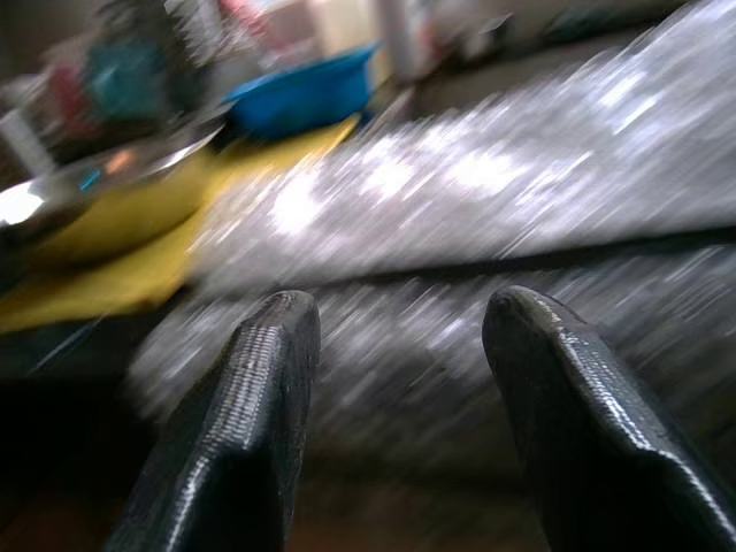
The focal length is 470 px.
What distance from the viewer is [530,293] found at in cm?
9.8

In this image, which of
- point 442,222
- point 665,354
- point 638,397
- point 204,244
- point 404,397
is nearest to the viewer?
point 638,397

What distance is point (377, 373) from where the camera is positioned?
13.2cm

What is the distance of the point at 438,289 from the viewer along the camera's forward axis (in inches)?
5.28

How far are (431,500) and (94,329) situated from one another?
0.625ft

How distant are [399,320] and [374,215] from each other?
0.166 feet

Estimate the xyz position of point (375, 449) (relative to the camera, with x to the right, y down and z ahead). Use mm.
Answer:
(1, 53, 140)

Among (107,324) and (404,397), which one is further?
(107,324)

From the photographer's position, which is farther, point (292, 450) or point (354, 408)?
point (354, 408)

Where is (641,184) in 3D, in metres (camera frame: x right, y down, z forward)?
(0.072, -0.025, 0.124)

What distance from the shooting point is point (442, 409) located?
4.99 inches

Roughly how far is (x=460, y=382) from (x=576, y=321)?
5.0cm

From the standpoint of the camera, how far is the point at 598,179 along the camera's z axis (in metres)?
0.132

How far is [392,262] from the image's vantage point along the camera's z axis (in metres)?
0.149

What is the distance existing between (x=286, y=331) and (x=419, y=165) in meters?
0.124

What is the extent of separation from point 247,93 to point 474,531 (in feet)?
1.423

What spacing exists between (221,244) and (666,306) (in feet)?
0.535

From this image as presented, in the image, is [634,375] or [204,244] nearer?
[634,375]

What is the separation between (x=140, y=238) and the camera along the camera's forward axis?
0.989 feet

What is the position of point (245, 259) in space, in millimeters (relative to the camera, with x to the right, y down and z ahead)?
(-50, -6, 182)

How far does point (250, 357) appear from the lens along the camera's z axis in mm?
67

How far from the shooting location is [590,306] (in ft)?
0.376

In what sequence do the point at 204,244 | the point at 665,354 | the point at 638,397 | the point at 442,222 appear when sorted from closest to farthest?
1. the point at 638,397
2. the point at 665,354
3. the point at 442,222
4. the point at 204,244
